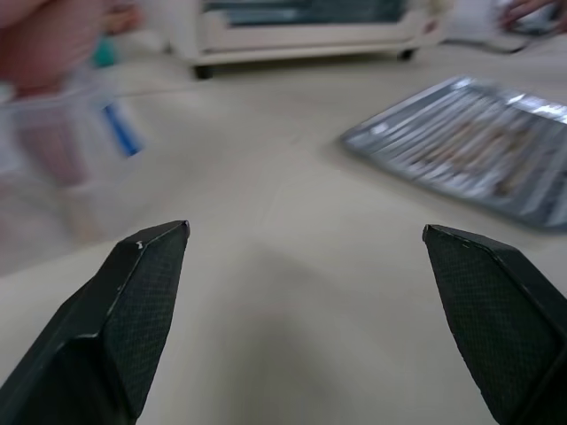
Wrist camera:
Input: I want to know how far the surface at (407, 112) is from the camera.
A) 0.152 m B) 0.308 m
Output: B
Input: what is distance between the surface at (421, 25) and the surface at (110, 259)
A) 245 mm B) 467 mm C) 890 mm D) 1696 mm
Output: B
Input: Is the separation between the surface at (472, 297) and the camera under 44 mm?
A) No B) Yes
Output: A
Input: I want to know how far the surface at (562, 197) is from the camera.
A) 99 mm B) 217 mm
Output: B
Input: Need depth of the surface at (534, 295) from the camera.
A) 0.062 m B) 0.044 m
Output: A
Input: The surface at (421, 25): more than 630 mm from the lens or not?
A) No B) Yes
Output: A
